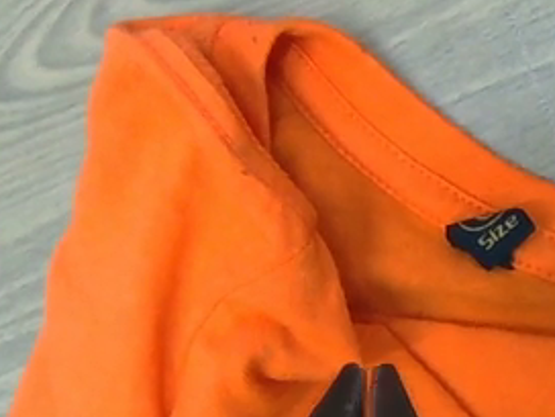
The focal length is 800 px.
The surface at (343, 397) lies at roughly 126 millimetres from the camera.
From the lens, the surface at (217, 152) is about 193 millimetres away.
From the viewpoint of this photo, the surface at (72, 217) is 222 millimetres away.
